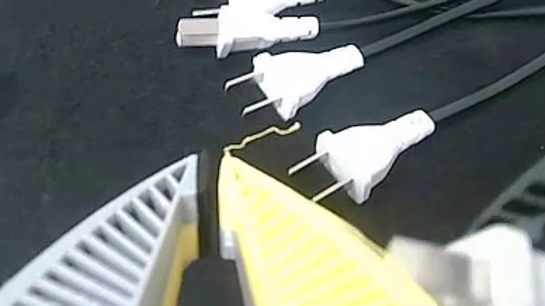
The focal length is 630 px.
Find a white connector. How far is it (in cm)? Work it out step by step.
Position in the image: (238, 30)
Edges: (177, 41), (293, 17)
Size in pixels = √((293 - 177)² + (41 - 17)²) = 118 px
Actual size ≈ 4.8 cm
Distance = focal length · actual size / size in pixels = 630 · 4.8 / 118 = 25.6 cm
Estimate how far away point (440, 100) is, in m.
0.236
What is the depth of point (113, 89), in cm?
23.8
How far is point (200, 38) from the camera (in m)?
0.251
